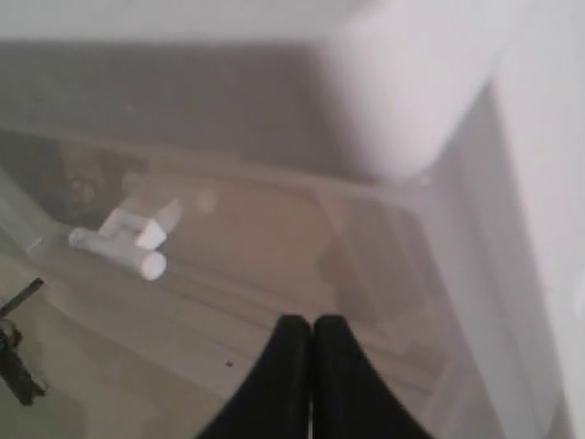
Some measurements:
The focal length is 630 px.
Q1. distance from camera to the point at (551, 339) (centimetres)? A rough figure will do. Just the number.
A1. 12

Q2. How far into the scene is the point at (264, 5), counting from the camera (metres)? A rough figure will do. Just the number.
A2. 0.07

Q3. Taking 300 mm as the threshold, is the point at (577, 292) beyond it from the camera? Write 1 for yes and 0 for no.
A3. 0

